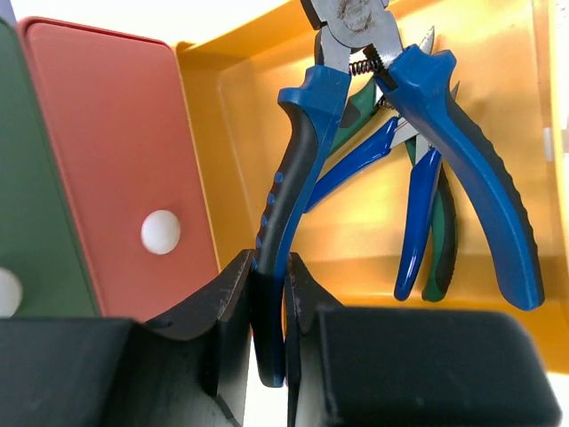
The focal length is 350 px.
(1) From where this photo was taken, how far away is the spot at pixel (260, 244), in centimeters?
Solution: ~11.3 cm
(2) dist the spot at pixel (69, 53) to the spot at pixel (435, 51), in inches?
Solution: ~6.8 in
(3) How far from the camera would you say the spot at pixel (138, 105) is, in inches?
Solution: ~6.4 in
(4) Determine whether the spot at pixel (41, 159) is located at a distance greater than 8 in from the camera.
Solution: no
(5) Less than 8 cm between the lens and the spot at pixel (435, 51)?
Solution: no
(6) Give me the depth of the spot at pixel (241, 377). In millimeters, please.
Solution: ~106 mm
